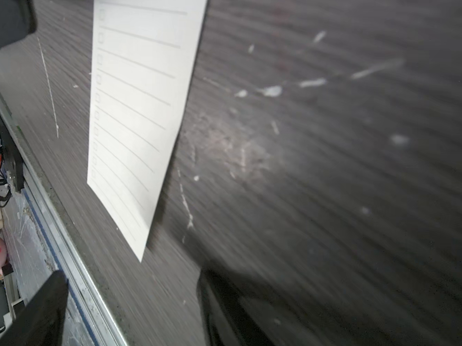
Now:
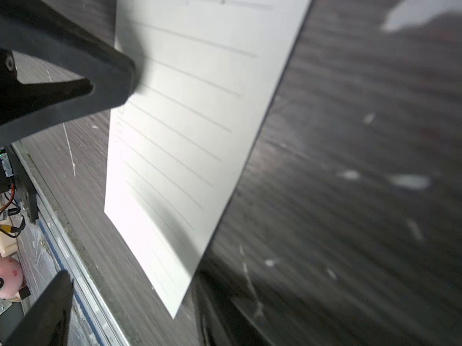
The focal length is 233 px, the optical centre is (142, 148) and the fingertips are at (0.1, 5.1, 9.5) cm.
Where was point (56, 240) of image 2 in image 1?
[39, 206]
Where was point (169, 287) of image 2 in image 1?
[131, 225]
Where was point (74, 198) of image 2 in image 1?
[56, 159]
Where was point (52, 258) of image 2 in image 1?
[35, 224]
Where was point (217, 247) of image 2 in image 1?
[168, 184]
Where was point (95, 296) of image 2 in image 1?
[76, 262]
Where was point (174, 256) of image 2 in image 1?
[134, 196]
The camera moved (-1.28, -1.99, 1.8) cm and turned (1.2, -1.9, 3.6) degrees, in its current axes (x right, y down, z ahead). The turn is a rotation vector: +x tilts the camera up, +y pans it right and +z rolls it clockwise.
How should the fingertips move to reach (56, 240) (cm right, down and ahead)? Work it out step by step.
Same point in image 1: (39, 206)
Lens distortion: small, but non-square pixels can throw off triangulation
Depth ≈ 27.3 cm
Right of the camera ≈ -10.0 cm
Down from the camera ≈ 10.0 cm
Offset = (right, down, depth) − fingertips = (-10.0, 10.0, 27.3) − (0.1, 5.1, 9.5) = (-10.1, 4.9, 17.8) cm
If I closed now, would that point be between the fingertips? no
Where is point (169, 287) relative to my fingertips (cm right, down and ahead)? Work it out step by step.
Same point in image 1: (131, 225)
Lens distortion: small
Corrected for the turn = (131, 225) rotated by (-1.2, 1.9, -3.6) degrees = (144, 231)
Disparity in y = 231 − 287 = -56 px
Pixels from centre = 231 − 148 = 83 px
Depth = (focal length × move down − pixels from centre × move ahead) / disparity = (233 × (-1.99) − 83 × 1.8) / (-56) = (-463.67 − 149.4) / (-56) = -613.07 / (-56) = 10.9 cm
Right of the camera ≈ 1.3 cm
Down from the camera ≈ 6.0 cm
Offset = (right, down, depth) − fingertips = (1.3, 6.0, 10.9) − (0.1, 5.1, 9.5) = (1.2, 0.9, 1.4) cm
If I closed now, would that point be between the fingertips? maybe
